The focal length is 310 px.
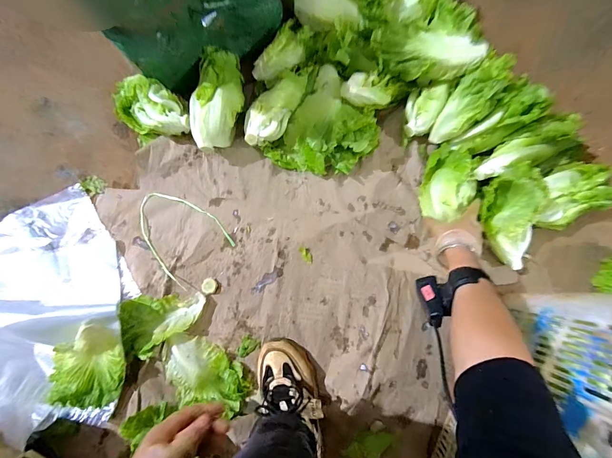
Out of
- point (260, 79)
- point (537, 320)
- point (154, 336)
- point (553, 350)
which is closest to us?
point (553, 350)

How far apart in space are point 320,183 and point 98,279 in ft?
1.56

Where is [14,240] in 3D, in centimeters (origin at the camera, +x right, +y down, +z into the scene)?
(-56.6, 2.2, 59.3)

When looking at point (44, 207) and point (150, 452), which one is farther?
point (44, 207)

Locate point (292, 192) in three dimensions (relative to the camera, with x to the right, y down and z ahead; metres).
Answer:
(-0.028, -0.077, 0.649)

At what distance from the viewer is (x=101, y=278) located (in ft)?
1.94

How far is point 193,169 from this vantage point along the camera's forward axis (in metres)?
0.65

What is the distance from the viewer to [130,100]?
598mm

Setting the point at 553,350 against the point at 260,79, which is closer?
the point at 553,350

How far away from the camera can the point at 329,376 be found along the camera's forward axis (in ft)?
1.93

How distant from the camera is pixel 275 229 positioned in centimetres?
63.1

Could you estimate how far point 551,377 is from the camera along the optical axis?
15.43 inches

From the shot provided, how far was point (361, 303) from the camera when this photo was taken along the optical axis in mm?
603

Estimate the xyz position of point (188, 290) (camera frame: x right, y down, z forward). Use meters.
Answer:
(-0.232, 0.121, 0.605)

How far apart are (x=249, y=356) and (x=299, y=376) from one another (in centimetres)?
10.8

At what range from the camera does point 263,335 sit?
1.964 feet

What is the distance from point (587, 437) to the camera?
1.054 ft

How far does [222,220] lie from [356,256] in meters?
0.28

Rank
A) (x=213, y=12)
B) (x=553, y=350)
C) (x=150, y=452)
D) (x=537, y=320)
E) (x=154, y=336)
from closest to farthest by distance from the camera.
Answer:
(x=150, y=452), (x=553, y=350), (x=537, y=320), (x=213, y=12), (x=154, y=336)

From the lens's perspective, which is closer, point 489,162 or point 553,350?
point 553,350

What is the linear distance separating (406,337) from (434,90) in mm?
489

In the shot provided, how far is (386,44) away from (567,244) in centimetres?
54.8

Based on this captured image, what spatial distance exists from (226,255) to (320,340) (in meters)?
0.26
